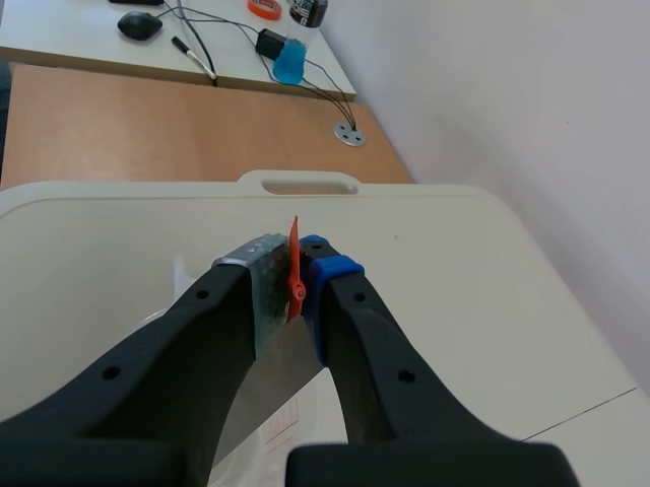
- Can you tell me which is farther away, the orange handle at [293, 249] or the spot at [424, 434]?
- the orange handle at [293, 249]
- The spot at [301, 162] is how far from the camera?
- 75.8 centimeters
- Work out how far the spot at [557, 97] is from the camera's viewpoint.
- 56.7 centimeters
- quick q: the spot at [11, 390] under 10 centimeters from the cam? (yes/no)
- no
